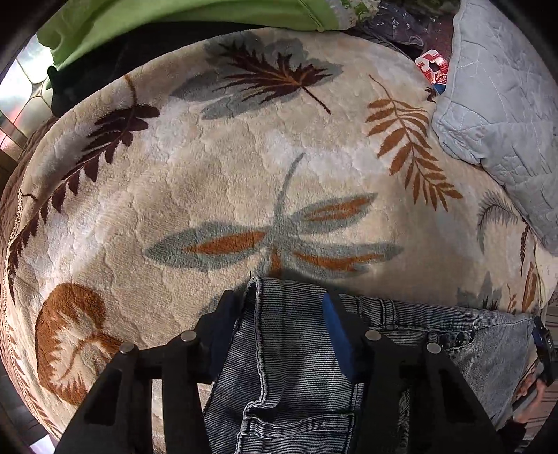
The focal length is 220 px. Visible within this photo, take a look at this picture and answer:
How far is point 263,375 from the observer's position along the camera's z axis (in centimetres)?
9.8

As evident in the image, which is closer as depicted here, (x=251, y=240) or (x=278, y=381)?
(x=278, y=381)

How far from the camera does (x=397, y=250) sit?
0.487 ft

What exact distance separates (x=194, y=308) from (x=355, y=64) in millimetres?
303

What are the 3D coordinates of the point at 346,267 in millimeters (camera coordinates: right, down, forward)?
(47, 18, 140)

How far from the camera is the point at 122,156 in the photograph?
128 millimetres

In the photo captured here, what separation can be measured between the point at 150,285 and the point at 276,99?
17.9 centimetres

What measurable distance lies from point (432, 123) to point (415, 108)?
33mm

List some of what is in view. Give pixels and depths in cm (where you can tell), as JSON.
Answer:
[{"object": "leaf-patterned blanket", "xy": [243, 174], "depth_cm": 14.3}, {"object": "window", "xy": [21, 87]}]

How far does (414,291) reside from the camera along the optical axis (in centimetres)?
14.6

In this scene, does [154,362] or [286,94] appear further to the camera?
[286,94]

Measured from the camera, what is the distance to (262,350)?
103 millimetres

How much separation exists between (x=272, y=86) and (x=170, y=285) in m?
0.188

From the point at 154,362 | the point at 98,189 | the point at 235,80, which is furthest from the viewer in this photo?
the point at 235,80

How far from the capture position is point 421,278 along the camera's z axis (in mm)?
149

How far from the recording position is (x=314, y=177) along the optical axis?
151 millimetres

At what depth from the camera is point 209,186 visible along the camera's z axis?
0.137 m

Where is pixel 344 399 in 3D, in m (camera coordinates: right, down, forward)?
(0.042, 0.102, 0.105)
